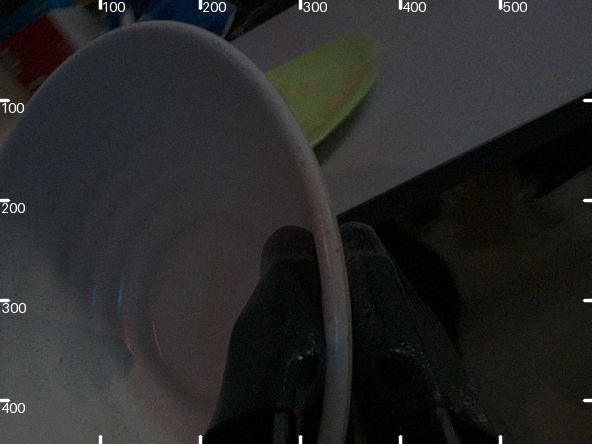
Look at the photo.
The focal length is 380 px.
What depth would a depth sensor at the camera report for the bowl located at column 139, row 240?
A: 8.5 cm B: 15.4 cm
B
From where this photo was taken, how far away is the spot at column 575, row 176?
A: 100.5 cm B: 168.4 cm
A
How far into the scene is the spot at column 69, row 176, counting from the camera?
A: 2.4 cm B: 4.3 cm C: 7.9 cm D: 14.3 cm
D
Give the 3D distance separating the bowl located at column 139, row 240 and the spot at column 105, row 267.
1.9 cm.
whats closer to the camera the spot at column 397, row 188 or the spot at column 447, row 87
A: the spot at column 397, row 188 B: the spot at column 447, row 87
A
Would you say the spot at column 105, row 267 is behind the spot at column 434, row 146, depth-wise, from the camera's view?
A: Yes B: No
B
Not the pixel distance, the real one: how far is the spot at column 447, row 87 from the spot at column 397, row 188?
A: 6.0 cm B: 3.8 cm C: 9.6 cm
C
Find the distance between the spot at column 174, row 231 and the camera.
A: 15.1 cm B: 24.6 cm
A
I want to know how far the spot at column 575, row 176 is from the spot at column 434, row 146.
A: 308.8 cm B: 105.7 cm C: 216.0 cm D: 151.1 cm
B
